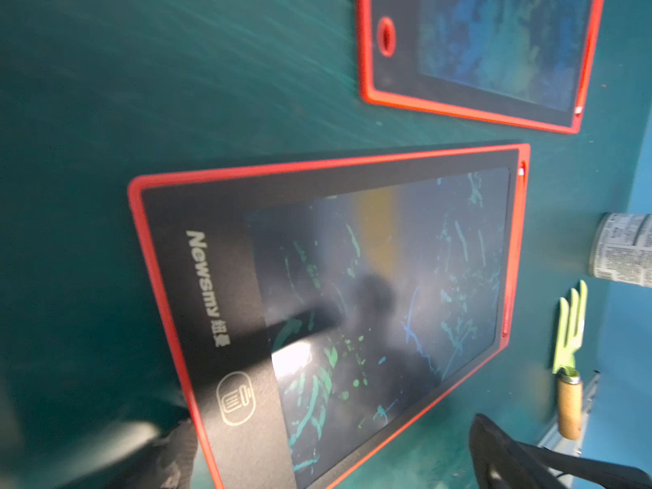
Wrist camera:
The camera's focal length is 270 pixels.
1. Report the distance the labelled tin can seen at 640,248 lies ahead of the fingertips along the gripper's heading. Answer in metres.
Along the gripper's pointing direction, the labelled tin can seen at 640,248 lies ahead of the fingertips by 0.183 metres.
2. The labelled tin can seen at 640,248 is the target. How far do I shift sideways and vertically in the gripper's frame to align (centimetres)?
The in-plane displacement from the gripper axis to the labelled tin can seen at 640,248 amounts to 30.3 centimetres right and 2.2 centimetres down.
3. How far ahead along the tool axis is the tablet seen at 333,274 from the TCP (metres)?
Along the gripper's pointing direction, the tablet seen at 333,274 lies ahead of the fingertips by 0.037 metres.
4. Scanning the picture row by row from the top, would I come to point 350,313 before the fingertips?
Yes.
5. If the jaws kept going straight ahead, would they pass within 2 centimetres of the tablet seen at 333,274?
No
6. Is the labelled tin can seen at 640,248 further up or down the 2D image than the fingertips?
The labelled tin can seen at 640,248 is further up in the 2D image.
